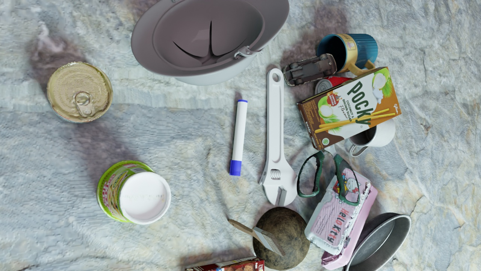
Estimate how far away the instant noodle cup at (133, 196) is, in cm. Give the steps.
Endpoints: (96, 192), (170, 192)
True span ≈ 10.9 cm
Span in the image = 170 - 96 = 74 px
Focal length ≈ 340 px
Depth = focal length * true span / span in the image = 340 * 10.9 / 74 = 50.1 cm
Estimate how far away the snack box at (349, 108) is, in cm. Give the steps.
Endpoints: (306, 128), (394, 88)
True span ≈ 19.4 cm
Span in the image = sqrt((394 - 306)^2 + (128 - 88)^2) = 97 px
Depth = focal length * true span / span in the image = 340 * 19.4 / 97 = 68.0 cm
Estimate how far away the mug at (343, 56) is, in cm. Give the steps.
Endpoints: (316, 53), (377, 53)
True span ≈ 13.3 cm
Span in the image = 377 - 316 = 61 px
Depth = focal length * true span / span in the image = 340 * 13.3 / 61 = 74.1 cm
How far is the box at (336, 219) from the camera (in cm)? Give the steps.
Endpoints: (362, 175), (321, 265)
True span ≈ 20.2 cm
Span in the image = sqrt((362 - 321)^2 + (265 - 175)^2) = 99 px
Depth = focal length * true span / span in the image = 340 * 20.2 / 99 = 69.4 cm
